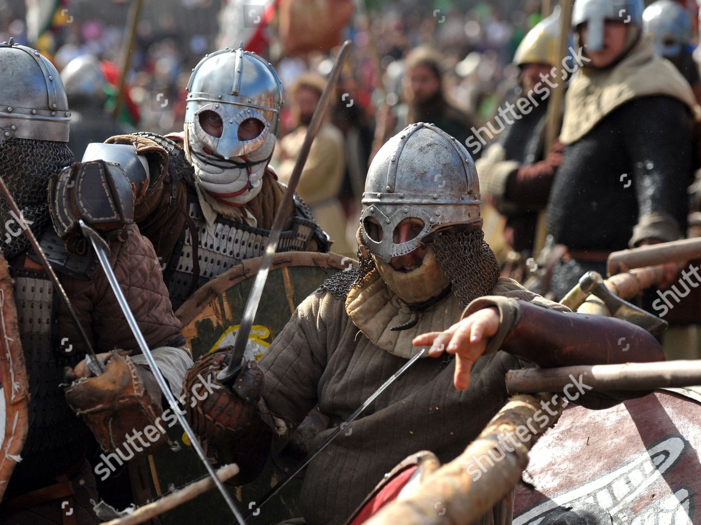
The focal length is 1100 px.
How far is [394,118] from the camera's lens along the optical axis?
433 inches

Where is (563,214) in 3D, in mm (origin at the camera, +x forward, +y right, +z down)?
(6195, 1203, -269)

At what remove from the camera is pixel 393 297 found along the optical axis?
377cm

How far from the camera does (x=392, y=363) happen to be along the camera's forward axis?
12.0 feet

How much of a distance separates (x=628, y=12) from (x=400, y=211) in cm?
319

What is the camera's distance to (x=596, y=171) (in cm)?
607

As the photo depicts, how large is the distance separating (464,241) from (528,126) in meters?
4.08

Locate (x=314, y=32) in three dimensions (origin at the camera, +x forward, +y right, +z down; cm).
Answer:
(1265, -42, -266)

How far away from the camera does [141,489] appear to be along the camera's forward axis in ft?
13.4

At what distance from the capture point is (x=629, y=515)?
3.95 metres

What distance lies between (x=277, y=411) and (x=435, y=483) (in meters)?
1.27

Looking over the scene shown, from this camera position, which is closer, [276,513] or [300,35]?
[276,513]

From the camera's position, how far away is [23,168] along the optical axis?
375 centimetres

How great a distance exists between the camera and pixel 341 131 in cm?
1077

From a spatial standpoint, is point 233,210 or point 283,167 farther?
point 283,167

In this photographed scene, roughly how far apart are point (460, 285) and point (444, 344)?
0.51 meters

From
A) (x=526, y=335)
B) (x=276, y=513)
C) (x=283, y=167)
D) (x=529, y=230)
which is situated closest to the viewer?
(x=526, y=335)

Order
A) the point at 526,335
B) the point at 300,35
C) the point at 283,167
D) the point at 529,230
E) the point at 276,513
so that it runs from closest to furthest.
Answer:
1. the point at 526,335
2. the point at 276,513
3. the point at 529,230
4. the point at 283,167
5. the point at 300,35

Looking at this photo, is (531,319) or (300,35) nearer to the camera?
(531,319)

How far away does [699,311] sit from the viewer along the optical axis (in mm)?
6202

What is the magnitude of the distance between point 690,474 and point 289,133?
7306 mm

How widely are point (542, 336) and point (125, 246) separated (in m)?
1.54

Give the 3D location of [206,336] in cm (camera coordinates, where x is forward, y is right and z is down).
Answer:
(463, -61, 31)
